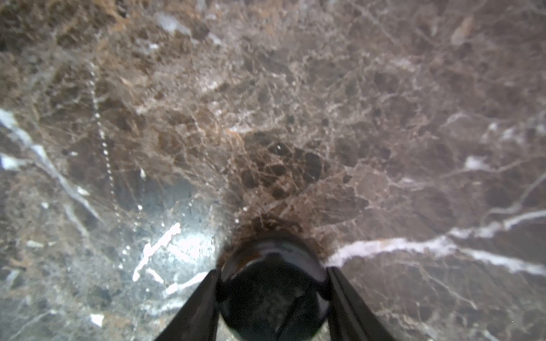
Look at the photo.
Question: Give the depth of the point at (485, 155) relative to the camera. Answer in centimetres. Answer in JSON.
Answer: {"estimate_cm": 9.1}

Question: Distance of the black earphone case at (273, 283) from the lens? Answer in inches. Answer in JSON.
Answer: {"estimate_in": 3.1}

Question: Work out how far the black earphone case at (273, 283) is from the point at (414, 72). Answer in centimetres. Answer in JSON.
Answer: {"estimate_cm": 10.7}

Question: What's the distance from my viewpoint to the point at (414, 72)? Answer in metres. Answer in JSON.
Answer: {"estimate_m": 0.087}

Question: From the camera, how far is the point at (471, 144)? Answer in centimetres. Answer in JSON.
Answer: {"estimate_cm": 9.1}

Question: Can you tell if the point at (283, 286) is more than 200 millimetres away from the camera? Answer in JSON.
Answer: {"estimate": false}

